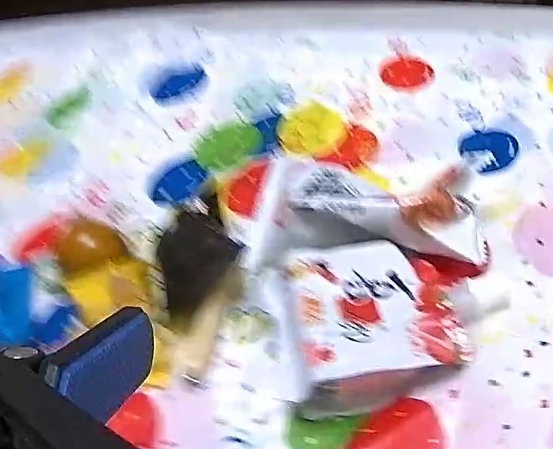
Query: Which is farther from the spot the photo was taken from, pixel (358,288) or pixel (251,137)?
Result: pixel (251,137)
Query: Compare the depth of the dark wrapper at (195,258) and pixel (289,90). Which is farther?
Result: pixel (289,90)
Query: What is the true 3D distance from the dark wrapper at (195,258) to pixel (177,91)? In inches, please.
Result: 8.5
